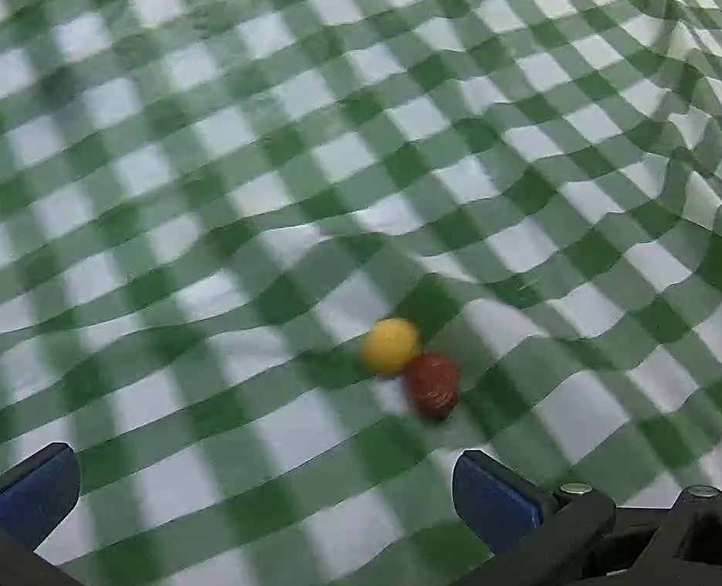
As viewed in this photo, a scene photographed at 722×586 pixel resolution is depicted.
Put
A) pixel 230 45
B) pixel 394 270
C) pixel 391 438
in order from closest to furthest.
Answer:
pixel 391 438 < pixel 394 270 < pixel 230 45

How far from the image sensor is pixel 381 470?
0.767 feet

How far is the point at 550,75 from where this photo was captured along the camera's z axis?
408 mm

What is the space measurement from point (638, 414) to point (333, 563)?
0.14 m

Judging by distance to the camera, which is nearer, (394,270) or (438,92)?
(394,270)

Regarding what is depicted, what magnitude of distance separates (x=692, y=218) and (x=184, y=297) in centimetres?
31.2

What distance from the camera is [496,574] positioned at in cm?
6.7

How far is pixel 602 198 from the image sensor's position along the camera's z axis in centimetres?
33.3

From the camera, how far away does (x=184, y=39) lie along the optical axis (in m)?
0.38

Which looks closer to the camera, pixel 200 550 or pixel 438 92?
pixel 200 550

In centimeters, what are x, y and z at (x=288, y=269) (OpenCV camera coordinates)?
(-4.1, -1.3, 32.8)

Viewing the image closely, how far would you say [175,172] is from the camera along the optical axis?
1.234ft

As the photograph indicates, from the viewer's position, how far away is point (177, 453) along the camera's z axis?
250 millimetres

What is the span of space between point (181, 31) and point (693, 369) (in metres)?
0.39

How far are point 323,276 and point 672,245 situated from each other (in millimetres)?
208

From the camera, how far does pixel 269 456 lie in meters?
0.24

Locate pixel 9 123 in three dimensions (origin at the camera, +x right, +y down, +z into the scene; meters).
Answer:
(-0.247, -0.127, 0.344)
